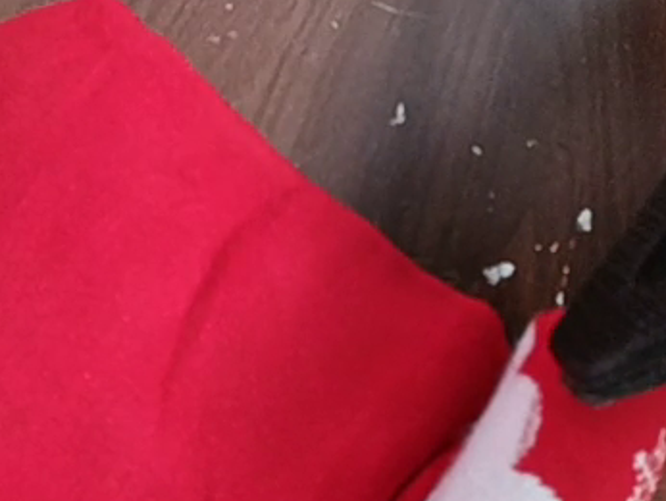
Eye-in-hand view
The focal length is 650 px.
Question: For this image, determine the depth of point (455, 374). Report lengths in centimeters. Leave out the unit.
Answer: 11.1

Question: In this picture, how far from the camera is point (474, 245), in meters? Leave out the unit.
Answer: 0.135

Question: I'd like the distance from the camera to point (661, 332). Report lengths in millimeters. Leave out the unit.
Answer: 69

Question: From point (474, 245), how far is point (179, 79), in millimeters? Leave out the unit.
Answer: 69

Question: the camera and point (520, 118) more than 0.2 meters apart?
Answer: no

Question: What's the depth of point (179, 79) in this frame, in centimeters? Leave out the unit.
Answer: 11.4

